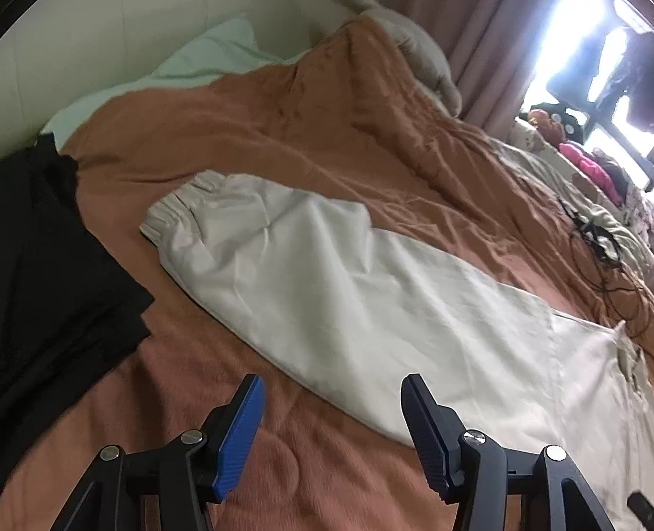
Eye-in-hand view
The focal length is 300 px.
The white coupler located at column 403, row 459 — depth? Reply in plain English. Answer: The camera can't see the white coupler from here.
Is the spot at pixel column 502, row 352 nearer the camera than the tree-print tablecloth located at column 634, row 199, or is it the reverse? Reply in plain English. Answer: I don't see the tree-print tablecloth anywhere in the frame.
Given the spot at pixel column 129, row 389 and the spot at pixel column 354, row 293, return the one closer to the camera. Reply in plain English. Answer: Pretty sure it's the spot at pixel column 129, row 389.
Estimate the camera's range to the orange-brown bed cover located at column 328, row 129. Reply in plain English. Answer: 50.8 cm.
dist the spot at pixel column 503, row 209 to the spot at pixel column 296, row 292? Reply in plain English. Answer: About 47.4 cm apart.
